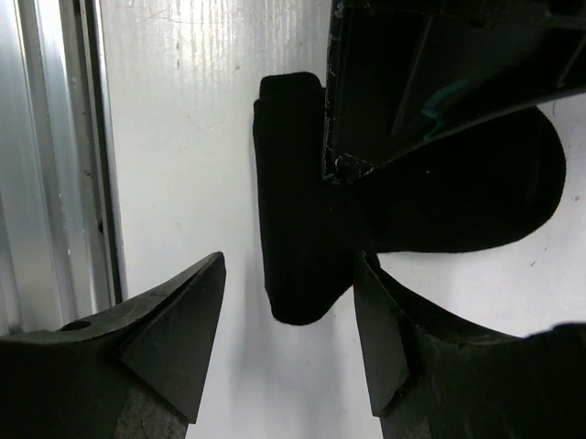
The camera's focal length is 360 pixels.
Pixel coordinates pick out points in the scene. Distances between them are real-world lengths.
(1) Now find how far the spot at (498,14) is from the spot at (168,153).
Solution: ~144 millimeters
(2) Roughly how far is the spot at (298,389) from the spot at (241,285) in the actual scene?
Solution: ~71 millimeters
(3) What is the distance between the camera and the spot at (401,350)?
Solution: ~75 millimeters
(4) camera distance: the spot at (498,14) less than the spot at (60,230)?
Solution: yes
